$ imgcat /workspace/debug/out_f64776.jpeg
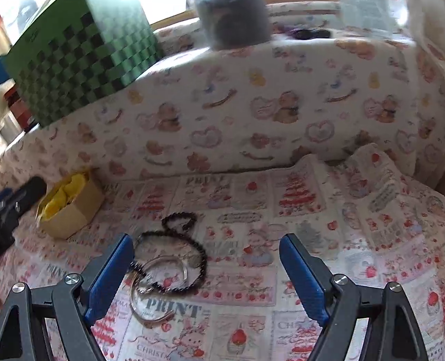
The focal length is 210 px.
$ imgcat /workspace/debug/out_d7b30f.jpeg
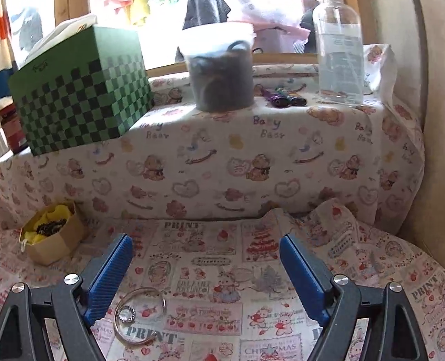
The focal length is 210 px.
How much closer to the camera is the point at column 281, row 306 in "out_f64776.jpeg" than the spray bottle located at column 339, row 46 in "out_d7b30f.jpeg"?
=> 2.9 inches
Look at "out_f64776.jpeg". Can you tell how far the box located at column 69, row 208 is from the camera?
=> 8.8 inches
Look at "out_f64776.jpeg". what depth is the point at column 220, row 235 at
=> 7.8 inches
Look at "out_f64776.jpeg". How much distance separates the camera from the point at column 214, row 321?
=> 5.4 inches
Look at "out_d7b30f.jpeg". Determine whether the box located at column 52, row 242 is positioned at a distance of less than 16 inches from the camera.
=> yes
